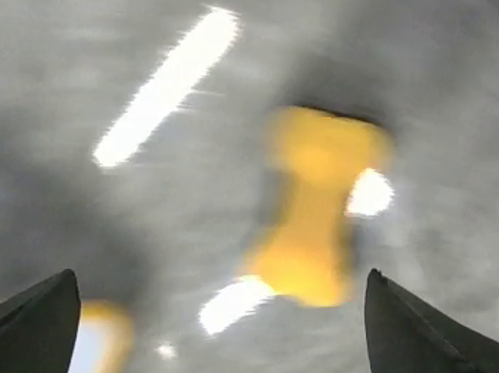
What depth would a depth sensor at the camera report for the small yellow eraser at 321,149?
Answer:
It's roughly 186 millimeters from the lens.
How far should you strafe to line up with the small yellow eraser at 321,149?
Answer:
Just about 32 millimeters right.
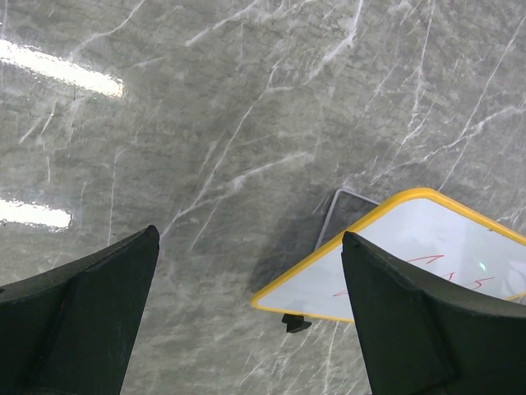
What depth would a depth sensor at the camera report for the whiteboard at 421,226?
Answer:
It's roughly 235 millimeters from the lens.
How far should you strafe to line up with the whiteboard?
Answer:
Just about 122 millimeters right.
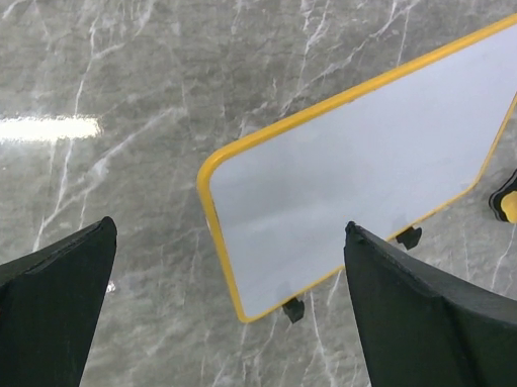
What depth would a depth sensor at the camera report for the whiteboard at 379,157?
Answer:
It's roughly 287 millimeters from the lens.
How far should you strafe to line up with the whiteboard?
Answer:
Just about 103 millimeters right.
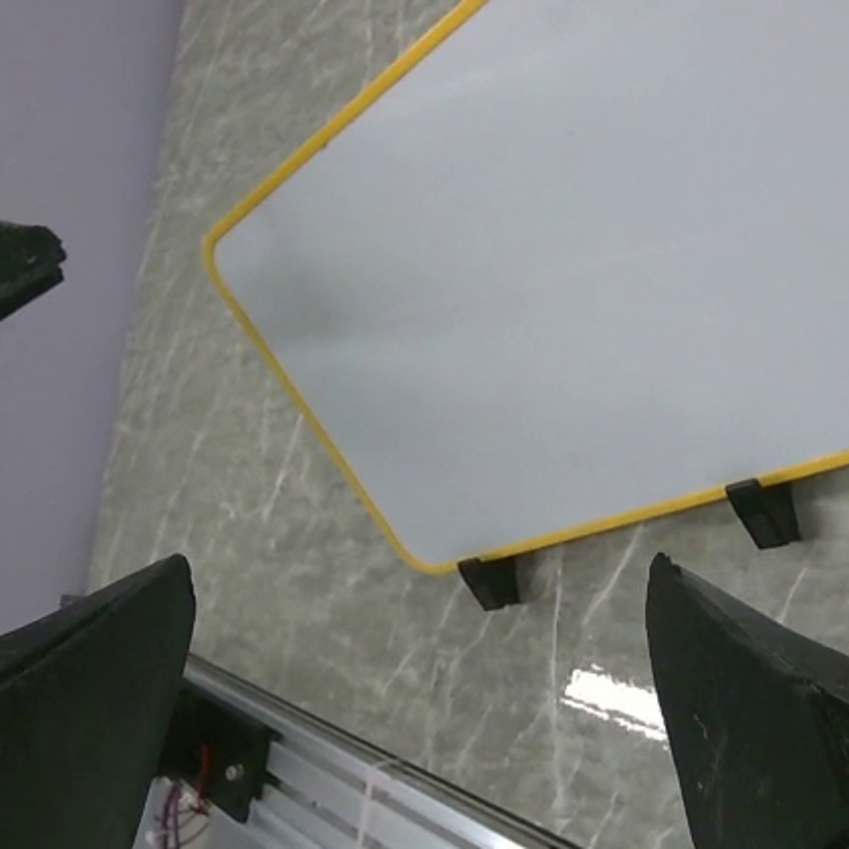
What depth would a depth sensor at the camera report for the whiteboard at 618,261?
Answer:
It's roughly 294 millimeters from the lens.
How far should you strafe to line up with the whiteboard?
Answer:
Just about 69 millimeters right.
